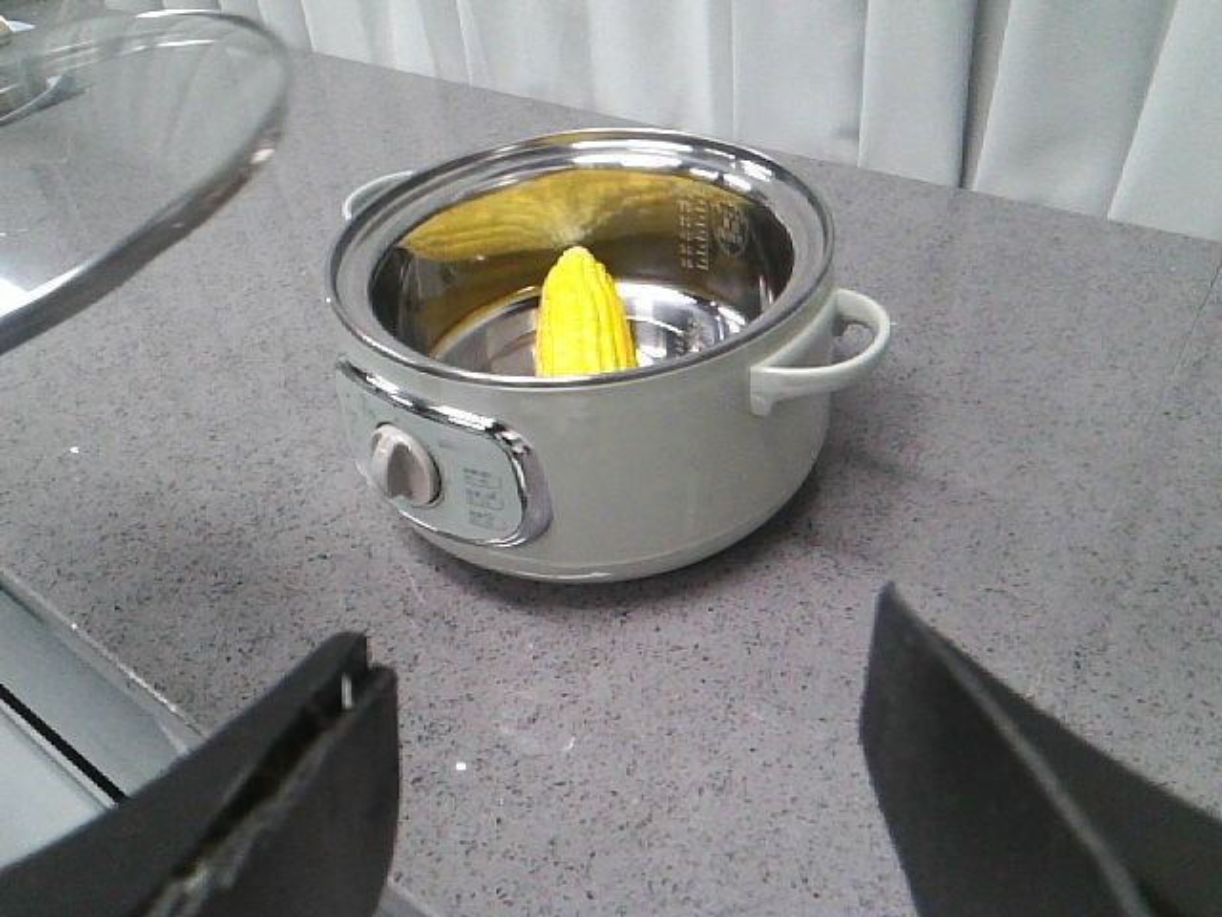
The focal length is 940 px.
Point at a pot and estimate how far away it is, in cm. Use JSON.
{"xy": [631, 472], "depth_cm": 38.7}
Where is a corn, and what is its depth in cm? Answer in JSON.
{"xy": [583, 323], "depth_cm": 46.2}
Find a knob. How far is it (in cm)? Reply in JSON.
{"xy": [401, 463], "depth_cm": 40.3}
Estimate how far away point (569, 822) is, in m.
0.37
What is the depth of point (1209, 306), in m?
0.59
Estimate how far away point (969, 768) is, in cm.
8.6
